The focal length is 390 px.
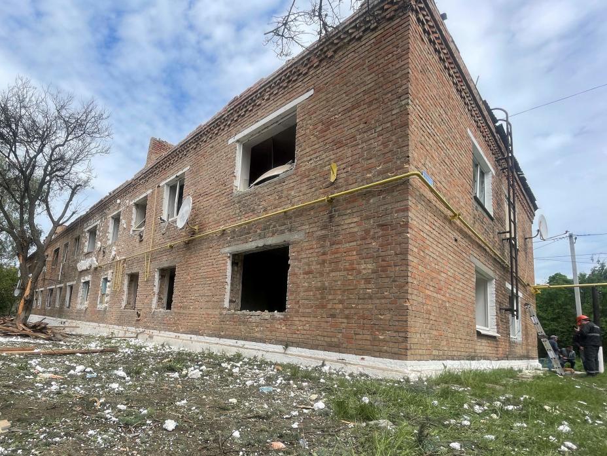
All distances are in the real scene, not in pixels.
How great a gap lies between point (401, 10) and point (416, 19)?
1.04 ft

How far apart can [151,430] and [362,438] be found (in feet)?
5.55

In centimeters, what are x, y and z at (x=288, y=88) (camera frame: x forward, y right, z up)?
(798, -32, 290)

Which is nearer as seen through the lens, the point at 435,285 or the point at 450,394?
the point at 450,394

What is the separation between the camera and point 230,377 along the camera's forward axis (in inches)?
212

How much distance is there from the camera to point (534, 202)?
15.5m

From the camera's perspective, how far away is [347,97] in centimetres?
665

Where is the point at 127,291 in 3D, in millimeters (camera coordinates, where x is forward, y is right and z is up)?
(13211, -6022, -2185)

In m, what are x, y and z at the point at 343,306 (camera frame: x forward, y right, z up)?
(5.75, 0.60, -1.17)

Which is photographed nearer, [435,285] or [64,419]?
[64,419]

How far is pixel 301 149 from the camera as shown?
23.8 ft

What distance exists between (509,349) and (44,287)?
26.6 m

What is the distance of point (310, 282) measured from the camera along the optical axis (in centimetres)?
633

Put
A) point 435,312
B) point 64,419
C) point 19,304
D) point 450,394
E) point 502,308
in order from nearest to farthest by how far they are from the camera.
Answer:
point 64,419, point 450,394, point 435,312, point 502,308, point 19,304

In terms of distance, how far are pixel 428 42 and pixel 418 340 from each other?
500 centimetres

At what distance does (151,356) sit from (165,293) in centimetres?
409

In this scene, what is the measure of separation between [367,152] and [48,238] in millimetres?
16622

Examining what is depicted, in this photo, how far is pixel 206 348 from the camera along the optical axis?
325 inches

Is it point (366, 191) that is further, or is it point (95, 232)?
point (95, 232)

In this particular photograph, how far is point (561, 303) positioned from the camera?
82.4 feet

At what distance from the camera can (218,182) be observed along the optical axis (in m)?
9.52

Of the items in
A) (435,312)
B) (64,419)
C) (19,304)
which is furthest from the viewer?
(19,304)

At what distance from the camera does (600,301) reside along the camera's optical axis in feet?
80.1
